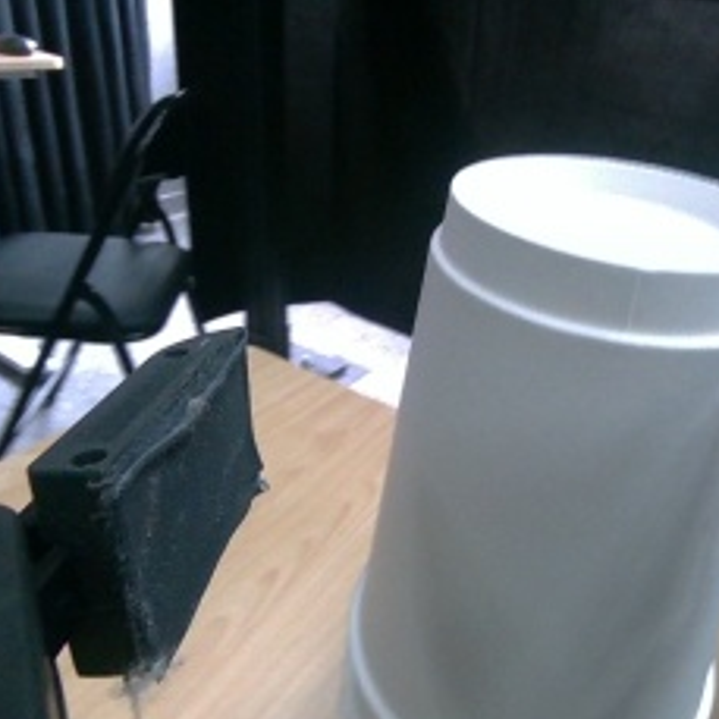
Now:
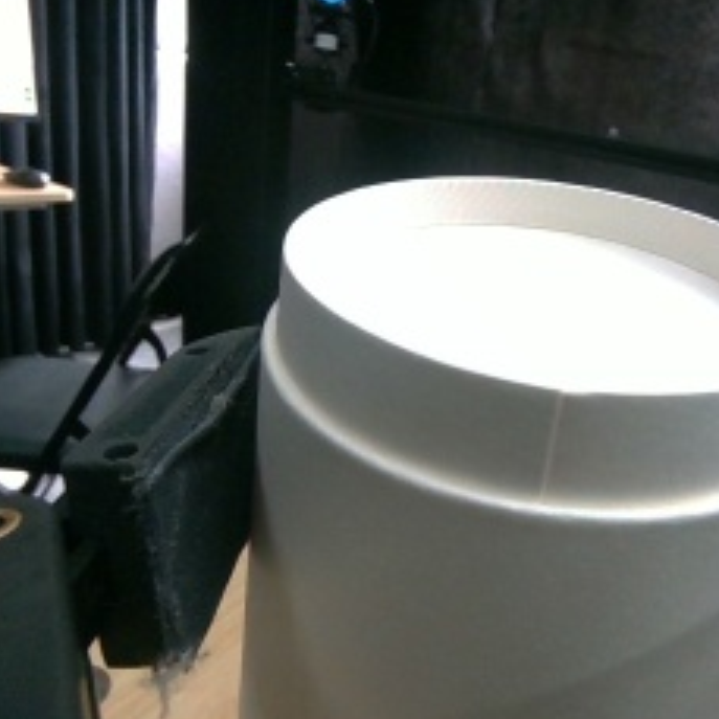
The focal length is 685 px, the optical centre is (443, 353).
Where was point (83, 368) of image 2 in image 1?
[86, 236]
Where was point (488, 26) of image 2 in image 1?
out of view
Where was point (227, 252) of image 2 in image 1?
[226, 118]
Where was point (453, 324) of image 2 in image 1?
out of view
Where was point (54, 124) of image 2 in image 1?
out of view
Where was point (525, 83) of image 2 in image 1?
out of view
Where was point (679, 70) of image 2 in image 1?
out of view
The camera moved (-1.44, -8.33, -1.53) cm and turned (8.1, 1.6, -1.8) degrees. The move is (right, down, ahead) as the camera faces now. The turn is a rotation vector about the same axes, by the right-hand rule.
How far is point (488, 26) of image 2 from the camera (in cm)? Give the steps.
In image 1: out of view, so can't triangulate
Estimated depth ≈ 125.0 cm
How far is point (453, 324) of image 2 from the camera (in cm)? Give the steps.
In image 1: out of view, so can't triangulate
Estimated depth ≈ 7.4 cm
